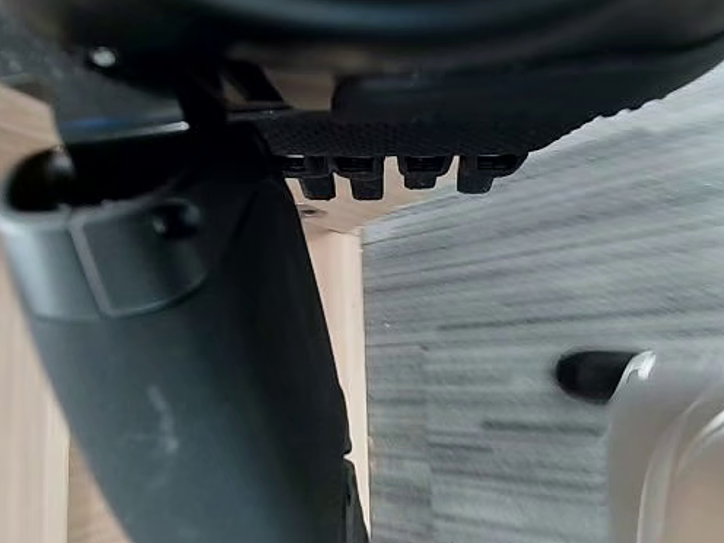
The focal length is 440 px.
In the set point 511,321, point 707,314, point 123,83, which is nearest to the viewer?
point 123,83

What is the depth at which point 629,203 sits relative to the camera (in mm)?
533

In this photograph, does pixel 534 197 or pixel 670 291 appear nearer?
pixel 670 291

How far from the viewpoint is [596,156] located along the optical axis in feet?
1.85

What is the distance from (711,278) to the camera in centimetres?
47.0

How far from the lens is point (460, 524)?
0.62 metres

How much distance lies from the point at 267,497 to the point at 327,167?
71 millimetres

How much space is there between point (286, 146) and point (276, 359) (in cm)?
3.6

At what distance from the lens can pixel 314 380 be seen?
0.242 feet

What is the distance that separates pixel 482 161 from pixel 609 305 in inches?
20.57

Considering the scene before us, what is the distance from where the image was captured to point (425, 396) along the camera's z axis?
2.229 feet

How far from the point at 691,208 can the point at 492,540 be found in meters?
0.51

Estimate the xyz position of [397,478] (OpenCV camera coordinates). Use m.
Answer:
(0.058, 0.332, 0.694)

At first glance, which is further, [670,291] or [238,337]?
[670,291]

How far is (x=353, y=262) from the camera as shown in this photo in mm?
775

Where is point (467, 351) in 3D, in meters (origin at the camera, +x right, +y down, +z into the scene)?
(0.159, 0.119, 0.644)

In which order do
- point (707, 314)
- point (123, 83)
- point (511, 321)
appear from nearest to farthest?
point (123, 83) → point (707, 314) → point (511, 321)

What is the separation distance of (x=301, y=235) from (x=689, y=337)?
1.854 ft

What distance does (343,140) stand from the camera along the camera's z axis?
0.250ft

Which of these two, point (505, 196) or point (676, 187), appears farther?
point (505, 196)

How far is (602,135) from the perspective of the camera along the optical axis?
0.56 m

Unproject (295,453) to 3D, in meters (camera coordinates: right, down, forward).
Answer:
(-0.010, 0.029, 0.070)
